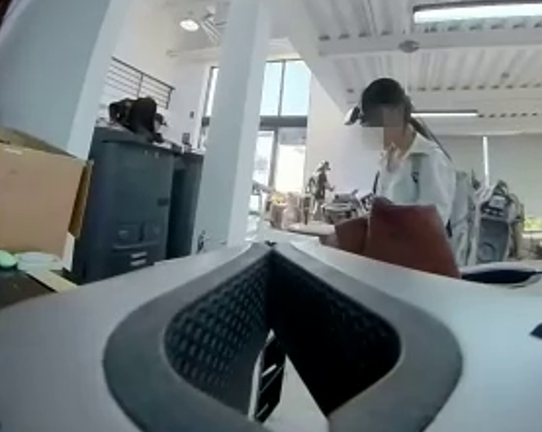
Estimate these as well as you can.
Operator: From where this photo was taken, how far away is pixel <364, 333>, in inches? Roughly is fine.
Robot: Roughly 3 in from the viewpoint.
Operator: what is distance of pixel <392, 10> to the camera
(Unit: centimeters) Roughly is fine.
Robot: Pixel <392, 10> sits about 227 cm away.
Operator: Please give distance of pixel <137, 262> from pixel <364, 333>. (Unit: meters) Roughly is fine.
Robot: Just about 1.59 m.
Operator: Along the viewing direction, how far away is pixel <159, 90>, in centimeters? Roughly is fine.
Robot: That's 360 cm.
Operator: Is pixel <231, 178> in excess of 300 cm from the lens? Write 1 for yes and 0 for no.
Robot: 0
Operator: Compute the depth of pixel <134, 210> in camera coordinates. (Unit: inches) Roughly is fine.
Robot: About 56 in from the camera.
